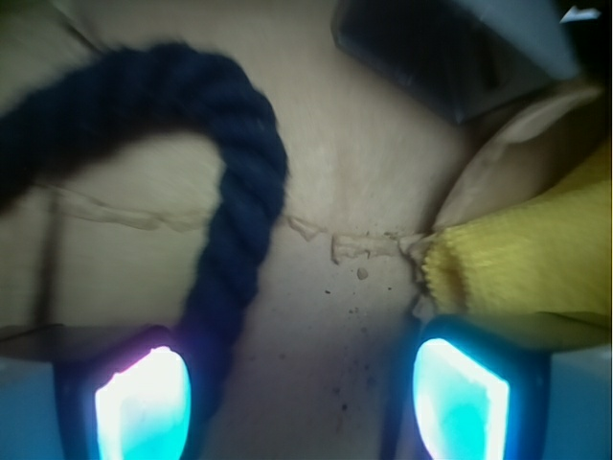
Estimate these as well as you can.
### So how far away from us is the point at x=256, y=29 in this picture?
Roughly 105 mm.

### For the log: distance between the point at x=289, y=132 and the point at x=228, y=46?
36 mm

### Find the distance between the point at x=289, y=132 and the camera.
Looks like 103 mm.

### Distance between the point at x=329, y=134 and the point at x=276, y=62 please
That's roughly 30 mm.

